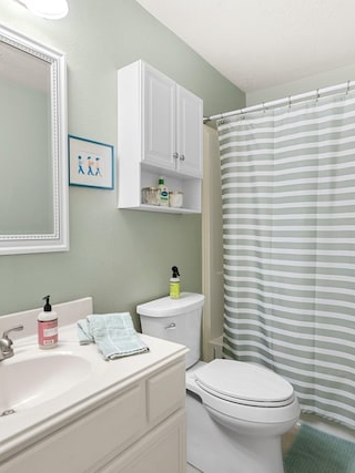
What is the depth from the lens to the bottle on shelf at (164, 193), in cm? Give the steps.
Opposite edges: (162, 177), (164, 206)
Real size across the view ≈ 15.2 cm
Apparent size = √((164 − 162)² + (206 − 177)²) = 29 px
Focal length ≈ 310 px
Depth = focal length × real size ÷ apparent size = 310 × 15.2 ÷ 29 = 162.5 cm
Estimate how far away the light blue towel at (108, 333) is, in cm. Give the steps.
Opposite edges: (79, 342), (144, 342)
Real size across the view ≈ 23.3 cm
Apparent size = 144 − 79 = 65 px
Depth = focal length × real size ÷ apparent size = 310 × 23.3 ÷ 65 = 111.1 cm
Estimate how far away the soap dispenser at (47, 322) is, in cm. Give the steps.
Opposite edges: (47, 295), (47, 349)
Real size across the view ≈ 18.4 cm
Apparent size = 349 − 295 = 54 px
Depth = focal length × real size ÷ apparent size = 310 × 18.4 ÷ 54 = 105.6 cm
